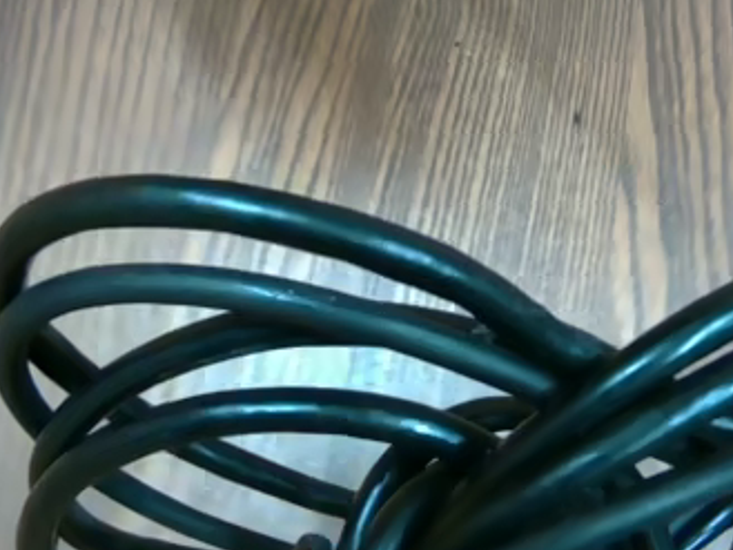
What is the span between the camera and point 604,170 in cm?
28.0

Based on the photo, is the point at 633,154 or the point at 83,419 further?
the point at 633,154

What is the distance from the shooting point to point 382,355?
0.270 metres

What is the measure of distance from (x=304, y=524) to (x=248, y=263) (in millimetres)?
101

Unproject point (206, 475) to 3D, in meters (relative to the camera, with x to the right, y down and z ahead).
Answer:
(-0.058, 0.073, 0.261)

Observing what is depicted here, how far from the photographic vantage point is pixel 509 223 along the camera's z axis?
0.277 metres

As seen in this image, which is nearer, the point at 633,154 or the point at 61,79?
the point at 633,154

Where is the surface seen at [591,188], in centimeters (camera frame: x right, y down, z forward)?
(8.7, -3.3, 27.9)

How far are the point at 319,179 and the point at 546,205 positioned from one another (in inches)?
3.51

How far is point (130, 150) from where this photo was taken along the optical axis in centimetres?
30.2

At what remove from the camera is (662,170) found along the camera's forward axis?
278 millimetres

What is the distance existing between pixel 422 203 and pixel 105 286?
0.668ft

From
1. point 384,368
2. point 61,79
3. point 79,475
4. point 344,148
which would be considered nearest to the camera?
point 79,475

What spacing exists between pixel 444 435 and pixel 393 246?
0.024 meters

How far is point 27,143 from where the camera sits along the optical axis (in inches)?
12.12

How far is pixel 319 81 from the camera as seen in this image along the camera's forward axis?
0.303 meters

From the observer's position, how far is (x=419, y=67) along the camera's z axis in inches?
11.84

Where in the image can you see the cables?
(448, 433)
